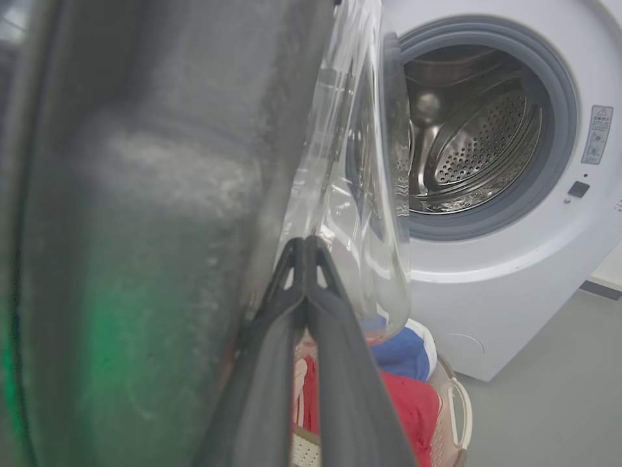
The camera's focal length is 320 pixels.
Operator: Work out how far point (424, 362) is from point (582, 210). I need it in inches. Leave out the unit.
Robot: 13.9
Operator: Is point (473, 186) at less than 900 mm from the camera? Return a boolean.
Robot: True
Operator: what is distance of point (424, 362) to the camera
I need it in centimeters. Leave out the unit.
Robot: 55.1
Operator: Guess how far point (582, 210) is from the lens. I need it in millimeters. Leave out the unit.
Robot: 479
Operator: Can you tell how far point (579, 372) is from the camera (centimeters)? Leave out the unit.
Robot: 82.2
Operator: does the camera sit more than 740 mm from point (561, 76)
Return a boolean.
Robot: False
